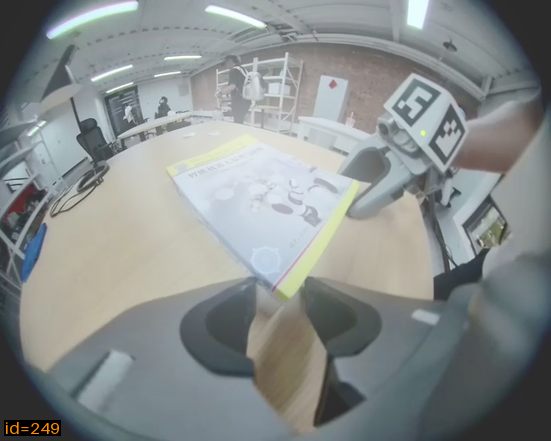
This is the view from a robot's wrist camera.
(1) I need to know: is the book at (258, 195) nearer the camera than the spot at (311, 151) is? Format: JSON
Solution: {"estimate": true}
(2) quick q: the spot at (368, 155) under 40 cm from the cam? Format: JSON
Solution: {"estimate": true}
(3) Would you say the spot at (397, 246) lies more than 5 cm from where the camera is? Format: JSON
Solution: {"estimate": true}
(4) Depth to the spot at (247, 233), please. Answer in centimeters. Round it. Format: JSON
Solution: {"estimate_cm": 11}
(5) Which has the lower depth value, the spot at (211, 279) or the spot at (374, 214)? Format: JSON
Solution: {"estimate": "spot at (211, 279)"}
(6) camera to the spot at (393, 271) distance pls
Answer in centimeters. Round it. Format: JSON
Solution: {"estimate_cm": 11}
